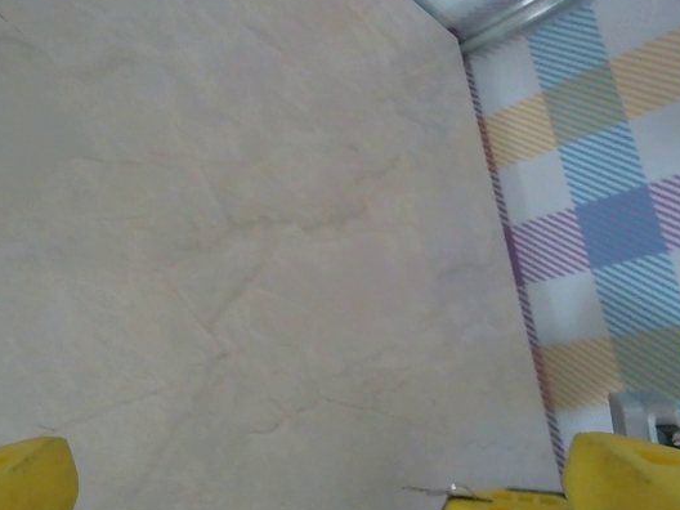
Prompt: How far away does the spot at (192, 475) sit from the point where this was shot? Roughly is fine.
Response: Around 24cm.

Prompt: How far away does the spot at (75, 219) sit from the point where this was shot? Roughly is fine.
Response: Around 23cm.

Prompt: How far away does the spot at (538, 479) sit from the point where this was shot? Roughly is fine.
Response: Around 56cm.

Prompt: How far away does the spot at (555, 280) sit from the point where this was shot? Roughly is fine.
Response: Around 71cm.

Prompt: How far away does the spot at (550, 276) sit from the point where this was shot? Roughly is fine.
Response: Around 71cm.

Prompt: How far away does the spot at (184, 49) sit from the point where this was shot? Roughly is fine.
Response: Around 32cm.

